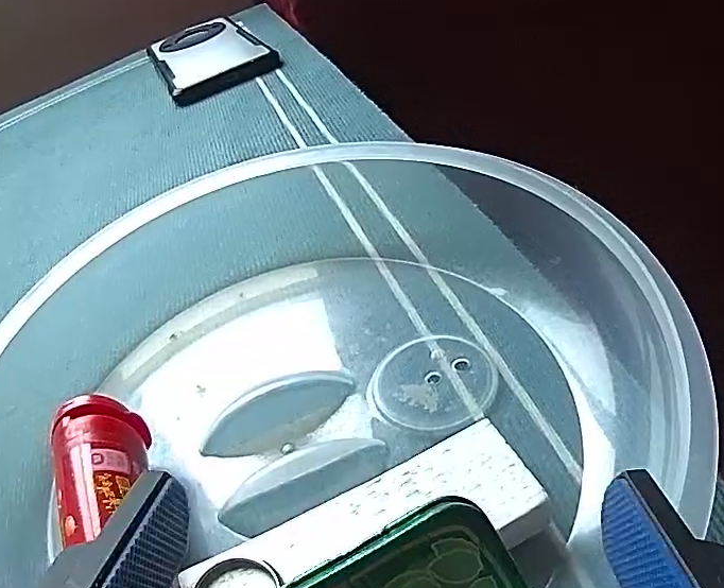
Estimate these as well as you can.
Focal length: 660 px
**Distance, pixel (168, 517) to pixel (279, 395) in mm? Tell me briefly.**
Around 99 mm, point to point.

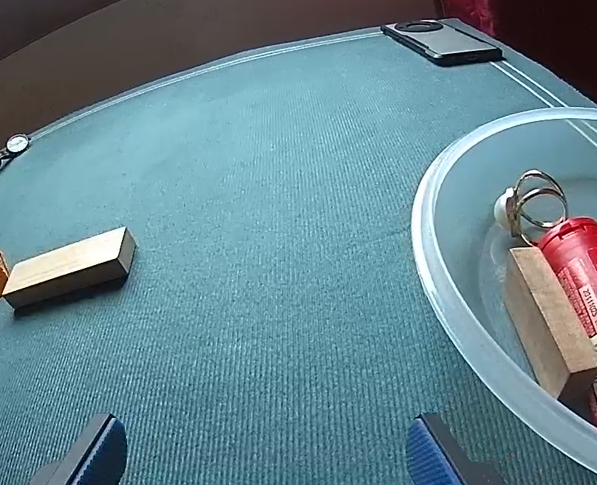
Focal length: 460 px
**Distance, pixel (510, 234) to pixel (216, 190) in mm? Tell me briefly.**
Around 183 mm, point to point.

